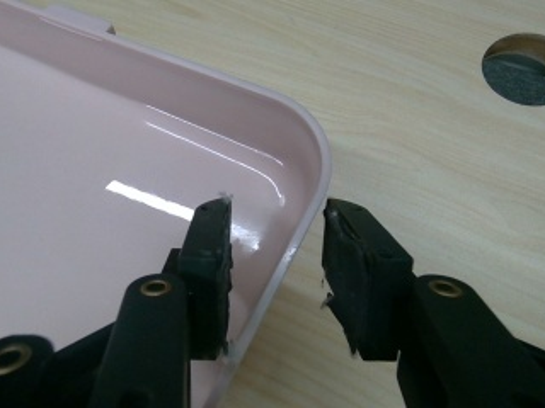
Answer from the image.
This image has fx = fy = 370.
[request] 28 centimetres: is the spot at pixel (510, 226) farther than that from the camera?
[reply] no
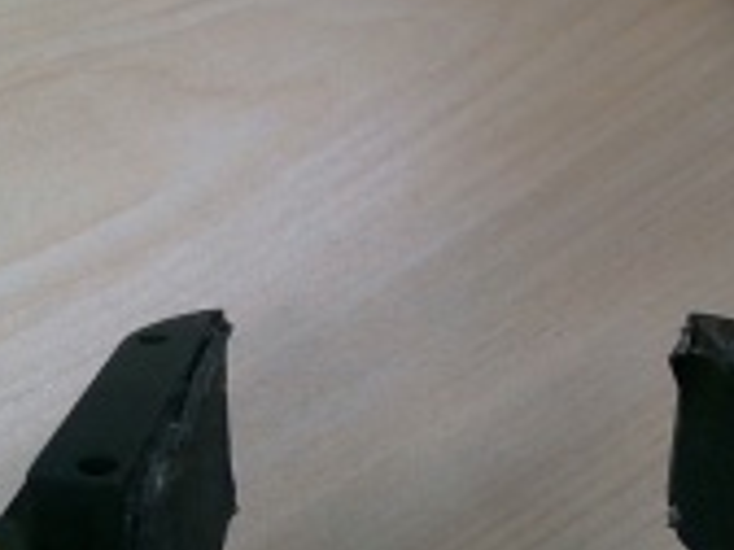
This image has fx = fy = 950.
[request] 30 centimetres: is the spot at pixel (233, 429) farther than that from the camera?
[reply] no
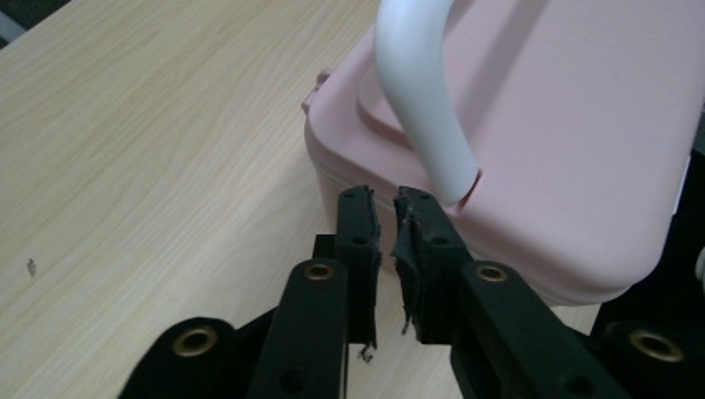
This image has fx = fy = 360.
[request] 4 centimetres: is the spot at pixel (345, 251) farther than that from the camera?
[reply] yes
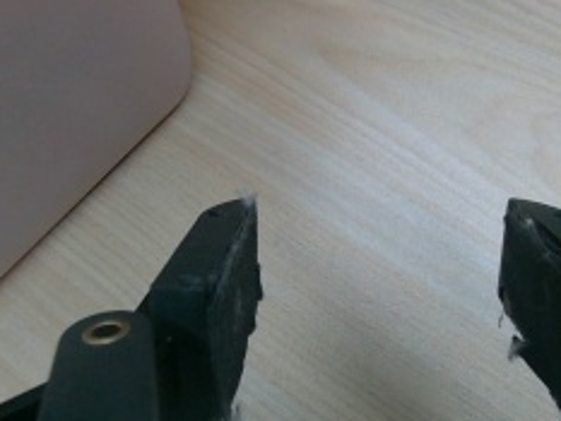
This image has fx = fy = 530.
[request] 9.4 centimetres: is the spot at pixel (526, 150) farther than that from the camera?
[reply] yes
